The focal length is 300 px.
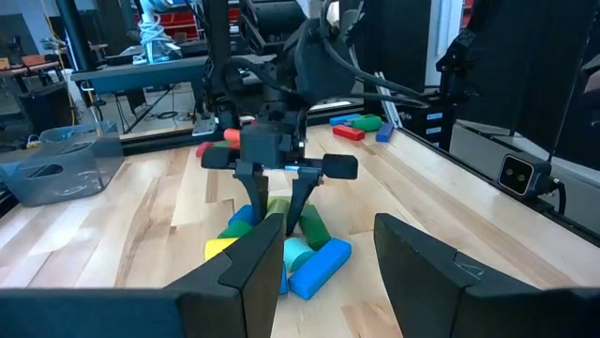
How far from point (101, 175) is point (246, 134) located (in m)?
0.368

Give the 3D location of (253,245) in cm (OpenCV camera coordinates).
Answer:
(-1.3, 1.9, 7.8)

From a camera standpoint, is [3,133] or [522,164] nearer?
[522,164]

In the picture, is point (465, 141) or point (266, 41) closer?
point (266, 41)

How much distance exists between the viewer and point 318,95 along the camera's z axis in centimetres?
28.8

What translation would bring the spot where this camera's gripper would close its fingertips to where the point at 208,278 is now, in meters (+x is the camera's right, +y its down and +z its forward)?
(-0.029, 0.003, -0.048)

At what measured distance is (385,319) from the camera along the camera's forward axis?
25.9 cm

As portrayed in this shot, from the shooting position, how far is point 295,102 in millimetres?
337

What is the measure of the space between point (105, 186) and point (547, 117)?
2947 mm

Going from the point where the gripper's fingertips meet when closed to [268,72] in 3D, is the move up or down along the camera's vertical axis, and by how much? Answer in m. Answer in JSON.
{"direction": "up", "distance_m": 0.124}

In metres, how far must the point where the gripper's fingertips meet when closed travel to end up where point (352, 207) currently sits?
0.317

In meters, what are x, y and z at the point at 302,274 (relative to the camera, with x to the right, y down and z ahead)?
(0.000, 0.099, 0.293)

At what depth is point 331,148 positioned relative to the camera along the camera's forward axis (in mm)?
614

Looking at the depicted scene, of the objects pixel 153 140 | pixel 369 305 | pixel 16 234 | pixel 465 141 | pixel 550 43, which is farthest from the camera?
pixel 465 141

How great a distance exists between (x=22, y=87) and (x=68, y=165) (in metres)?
4.546

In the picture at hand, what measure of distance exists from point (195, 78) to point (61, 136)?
0.504m

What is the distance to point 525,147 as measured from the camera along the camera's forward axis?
2598 mm

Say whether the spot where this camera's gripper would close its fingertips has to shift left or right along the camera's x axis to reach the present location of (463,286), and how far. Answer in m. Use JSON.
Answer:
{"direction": "right", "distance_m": 0.021}

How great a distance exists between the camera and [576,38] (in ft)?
6.621

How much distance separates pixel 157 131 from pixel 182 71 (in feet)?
1.159

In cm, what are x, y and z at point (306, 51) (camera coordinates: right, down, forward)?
(0.3, -11.2, 28.0)

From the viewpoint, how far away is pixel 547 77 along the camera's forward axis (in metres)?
2.291

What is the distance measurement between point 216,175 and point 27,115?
4.286m

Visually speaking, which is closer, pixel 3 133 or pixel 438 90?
pixel 438 90

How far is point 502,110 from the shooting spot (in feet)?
9.302

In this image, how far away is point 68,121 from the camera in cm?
382.5

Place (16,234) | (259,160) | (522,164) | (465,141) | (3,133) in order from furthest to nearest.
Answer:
(3,133), (465,141), (16,234), (522,164), (259,160)
